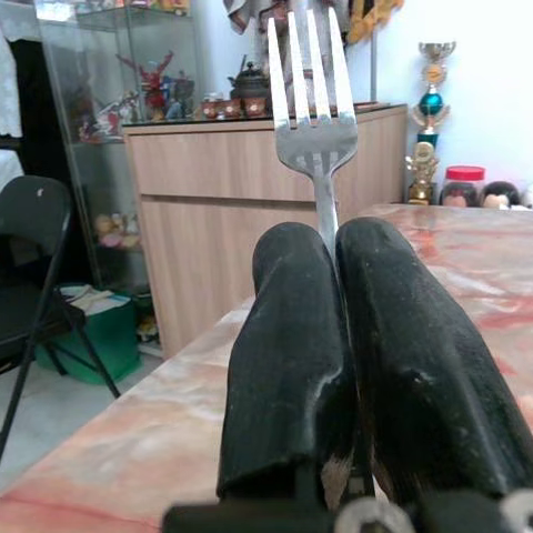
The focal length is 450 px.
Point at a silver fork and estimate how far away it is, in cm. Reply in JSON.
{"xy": [317, 147], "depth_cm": 11.7}
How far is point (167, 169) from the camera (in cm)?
110.2
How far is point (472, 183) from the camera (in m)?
1.158
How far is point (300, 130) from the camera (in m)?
0.116
